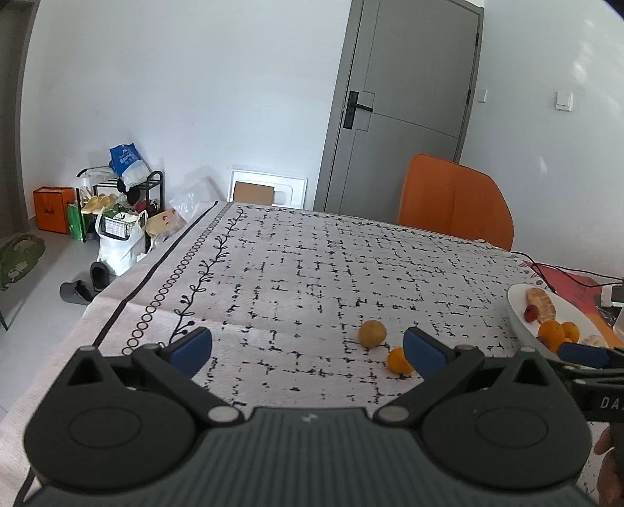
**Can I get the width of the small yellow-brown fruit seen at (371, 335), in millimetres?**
27 millimetres.

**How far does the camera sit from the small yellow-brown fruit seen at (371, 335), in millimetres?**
255 millimetres.

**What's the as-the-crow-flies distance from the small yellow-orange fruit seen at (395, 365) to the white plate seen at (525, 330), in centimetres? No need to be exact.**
17 centimetres.

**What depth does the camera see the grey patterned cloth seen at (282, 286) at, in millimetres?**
319 millimetres.

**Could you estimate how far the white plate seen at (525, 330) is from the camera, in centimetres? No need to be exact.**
25 centimetres.

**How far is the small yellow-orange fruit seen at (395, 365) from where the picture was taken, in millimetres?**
230 millimetres.

